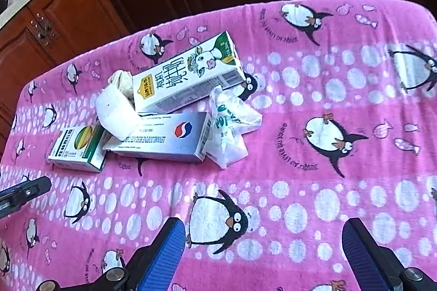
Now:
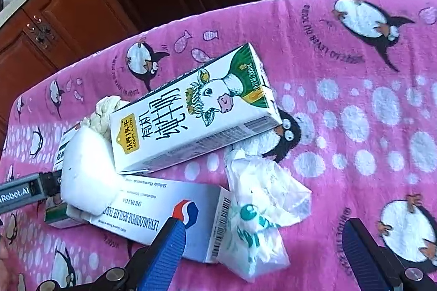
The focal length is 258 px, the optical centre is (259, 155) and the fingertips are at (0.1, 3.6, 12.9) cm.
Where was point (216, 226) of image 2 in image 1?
[202, 135]
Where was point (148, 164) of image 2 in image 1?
[159, 105]
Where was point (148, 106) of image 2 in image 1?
[162, 68]
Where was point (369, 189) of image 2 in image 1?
[299, 112]
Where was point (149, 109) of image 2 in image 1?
[162, 70]
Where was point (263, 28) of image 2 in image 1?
[235, 23]
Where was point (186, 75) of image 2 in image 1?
[187, 50]
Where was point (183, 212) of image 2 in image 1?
[182, 129]
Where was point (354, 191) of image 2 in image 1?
[289, 114]
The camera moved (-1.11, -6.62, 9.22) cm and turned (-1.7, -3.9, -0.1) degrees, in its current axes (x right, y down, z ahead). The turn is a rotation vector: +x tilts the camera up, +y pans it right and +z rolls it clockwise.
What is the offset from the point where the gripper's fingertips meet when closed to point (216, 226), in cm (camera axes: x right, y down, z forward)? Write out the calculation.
In image 1: (202, 135)
Lens distortion: small
Without the rotation = (202, 135) rotated by (1.7, 3.9, 0.1) degrees = (220, 127)
Shift in y = 127 - 226 = -99 px
Pixels from centre = 127 - 155 = -28 px
Depth = (focal length * move down - pixels from centre * move ahead) / shift = (258 * (-6.62) - (-28) * 9.22) / (-99) = (-1707.96 - (-258.16)) / (-99) = -1449.8 / (-99) = 14.6 cm
Right of the camera = (x - centre x) * depth / focal length = (216 - 259) * 14.6 / 258 = -2.4 cm
Down from the camera = (y - centre y) * depth / focal length = (226 - 155) * 14.6 / 258 = 4.0 cm
Offset = (right, down, depth) - fingertips = (-2.4, 4.0, 14.6) - (0.1, 3.6, 12.9) = (-2.5, 0.4, 1.7) cm
Between the fingers? no
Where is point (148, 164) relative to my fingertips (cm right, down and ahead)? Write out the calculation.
In image 1: (159, 105)
Lens distortion: too large to triangulate
Estimated depth: about 16.4 cm
Right of the camera: about -7.6 cm
Down from the camera: about 0.6 cm
Offset = (right, down, depth) - fingertips = (-7.6, 0.6, 16.4) - (0.1, 3.6, 12.9) = (-7.7, -3.0, 3.5) cm
Between the fingers? no
